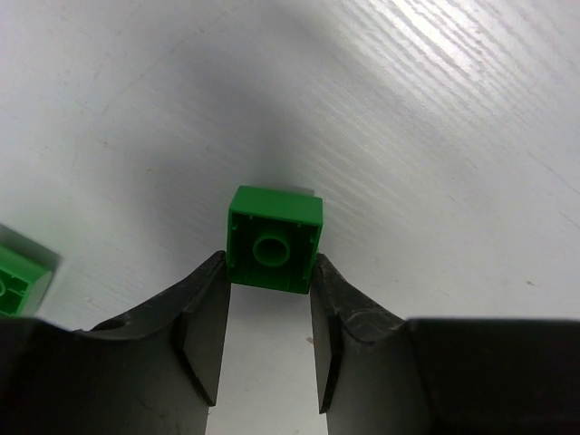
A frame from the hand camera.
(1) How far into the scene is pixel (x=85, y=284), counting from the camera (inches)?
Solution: 6.7
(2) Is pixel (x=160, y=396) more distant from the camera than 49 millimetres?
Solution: Yes.
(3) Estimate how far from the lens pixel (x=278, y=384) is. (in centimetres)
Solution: 19.7
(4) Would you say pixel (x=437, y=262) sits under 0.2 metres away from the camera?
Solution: Yes.
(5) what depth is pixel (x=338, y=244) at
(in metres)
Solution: 0.149
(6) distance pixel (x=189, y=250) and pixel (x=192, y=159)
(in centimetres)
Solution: 4.2
